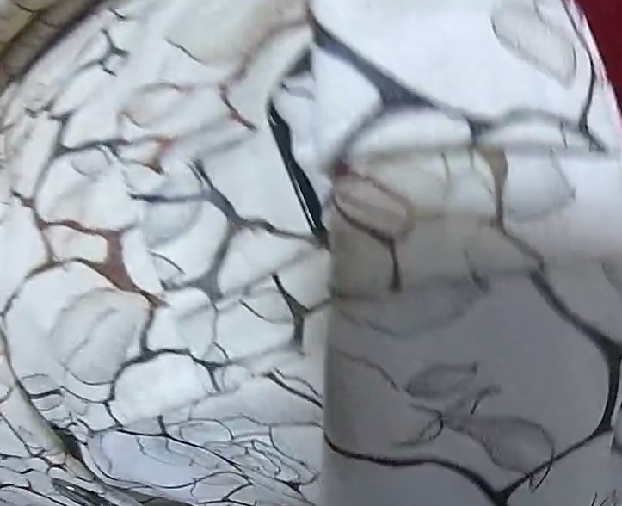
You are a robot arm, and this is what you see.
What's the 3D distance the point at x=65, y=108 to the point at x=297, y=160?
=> ~0.06 metres.
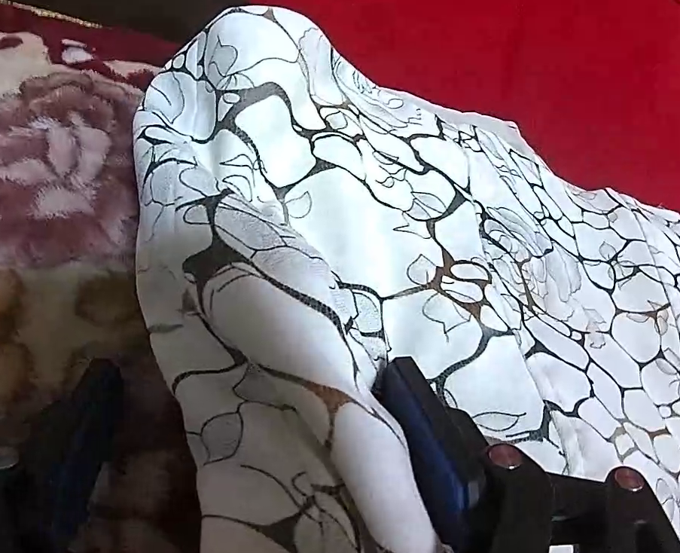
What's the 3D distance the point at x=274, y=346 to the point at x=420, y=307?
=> ~0.07 metres.
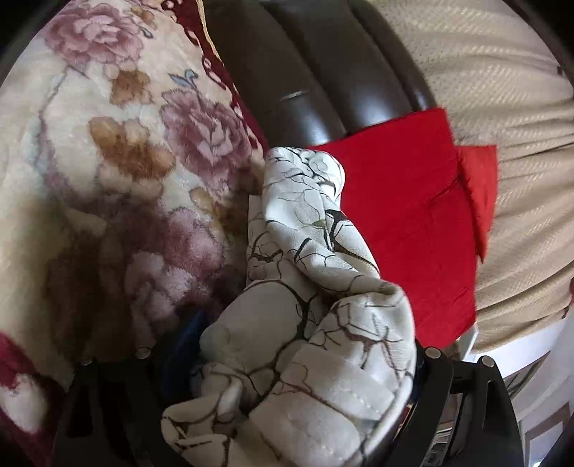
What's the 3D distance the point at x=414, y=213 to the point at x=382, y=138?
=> ~0.21 metres.
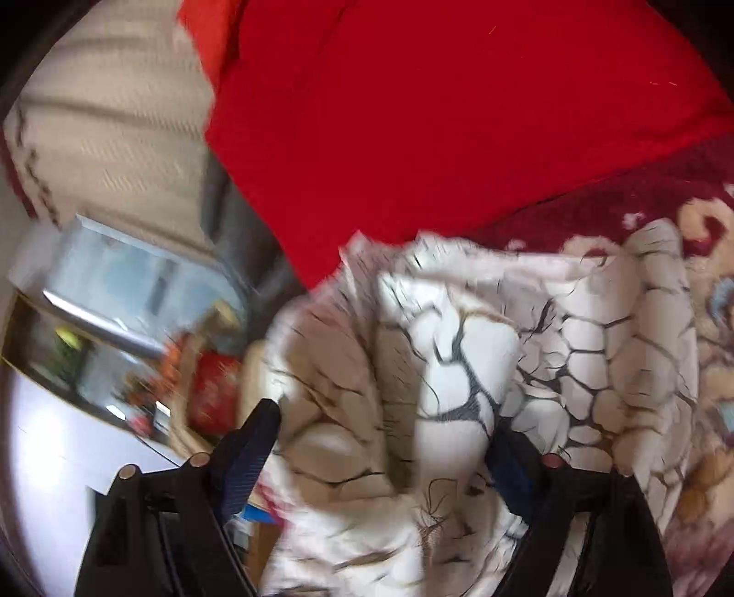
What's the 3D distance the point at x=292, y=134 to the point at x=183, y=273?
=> ~1.13 metres.
